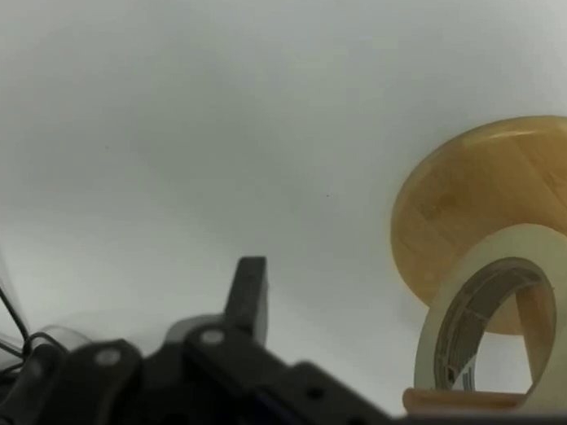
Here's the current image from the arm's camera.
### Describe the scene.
A plain white surface fills most of the view, with a round-edged wooden piece and a roll of pale tape at the right. A dark gripper reaches in from the bottom, out of focus. Some thin black cables are at the lower left.

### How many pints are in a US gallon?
There are 8 US pints in a US gallon.

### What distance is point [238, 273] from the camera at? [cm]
14.7 cm

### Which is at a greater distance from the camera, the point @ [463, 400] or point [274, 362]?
the point @ [463, 400]

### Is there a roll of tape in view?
Yes, there's a pale roll of tape at the lower right.

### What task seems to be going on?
Possibly handling a tape roll on a wooden stand

